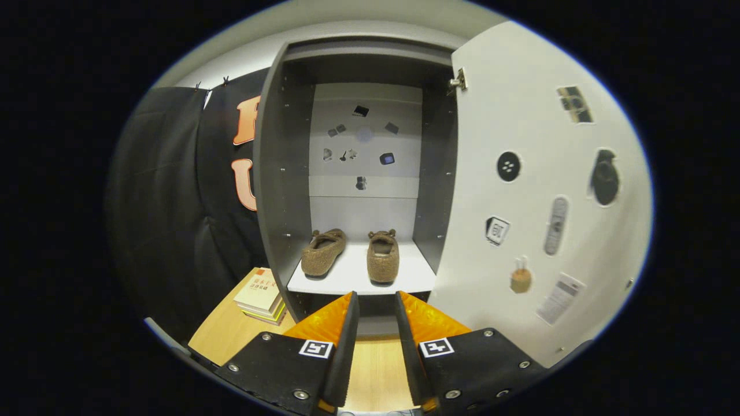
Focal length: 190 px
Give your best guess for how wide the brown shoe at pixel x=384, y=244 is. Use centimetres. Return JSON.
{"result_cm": 6.5}
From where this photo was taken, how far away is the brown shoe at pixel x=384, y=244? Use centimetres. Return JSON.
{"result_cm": 45.9}
